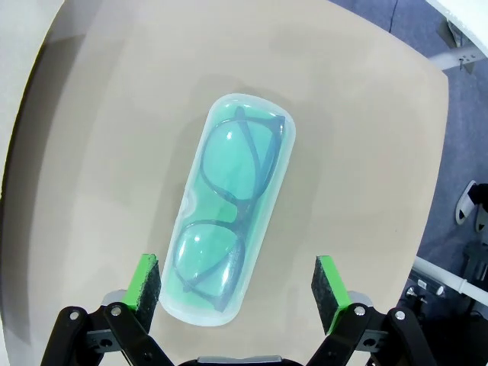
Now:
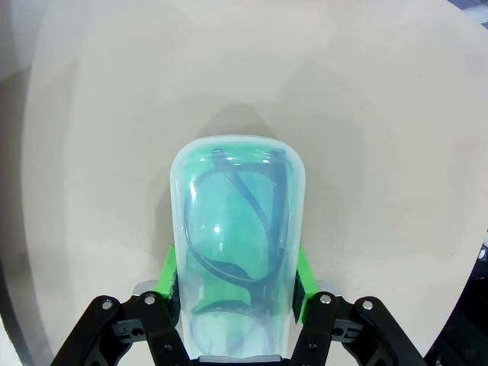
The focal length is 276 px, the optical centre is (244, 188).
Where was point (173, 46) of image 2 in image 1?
[197, 44]
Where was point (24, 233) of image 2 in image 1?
[41, 165]
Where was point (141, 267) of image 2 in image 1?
[140, 202]
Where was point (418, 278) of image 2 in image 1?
[366, 249]
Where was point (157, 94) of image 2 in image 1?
[181, 73]
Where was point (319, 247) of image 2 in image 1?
[283, 202]
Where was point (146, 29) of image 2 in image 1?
[181, 29]
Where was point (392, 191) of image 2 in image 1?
[340, 167]
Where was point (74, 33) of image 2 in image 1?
[127, 20]
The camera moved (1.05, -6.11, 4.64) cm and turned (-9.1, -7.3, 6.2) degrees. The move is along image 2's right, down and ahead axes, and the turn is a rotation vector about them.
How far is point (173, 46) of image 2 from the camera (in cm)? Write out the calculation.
In image 1: (197, 44)
Lens distortion: too large to triangulate
Depth by eye ≈ 12.3 cm
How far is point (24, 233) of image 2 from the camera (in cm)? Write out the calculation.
In image 1: (41, 165)
Lens distortion: too large to triangulate
Depth by eye ≈ 14.3 cm
